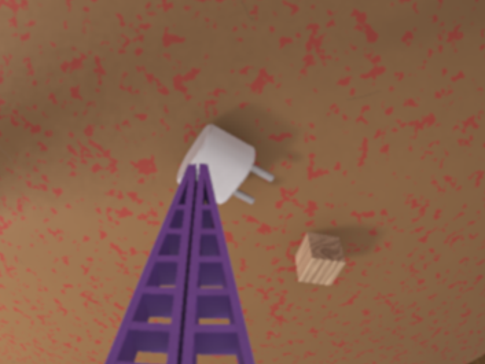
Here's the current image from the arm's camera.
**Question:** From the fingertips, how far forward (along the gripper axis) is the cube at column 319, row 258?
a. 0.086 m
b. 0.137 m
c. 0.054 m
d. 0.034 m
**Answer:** d. 0.034 m

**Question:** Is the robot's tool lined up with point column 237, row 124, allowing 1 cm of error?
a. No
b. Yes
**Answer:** a. No

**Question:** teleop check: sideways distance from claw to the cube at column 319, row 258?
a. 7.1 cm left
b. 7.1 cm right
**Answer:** b. 7.1 cm right

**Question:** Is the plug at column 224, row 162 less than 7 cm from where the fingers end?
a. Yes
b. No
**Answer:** a. Yes

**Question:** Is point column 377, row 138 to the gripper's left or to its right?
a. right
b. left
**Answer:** a. right

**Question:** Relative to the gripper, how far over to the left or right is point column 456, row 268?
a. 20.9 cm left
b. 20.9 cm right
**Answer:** b. 20.9 cm right

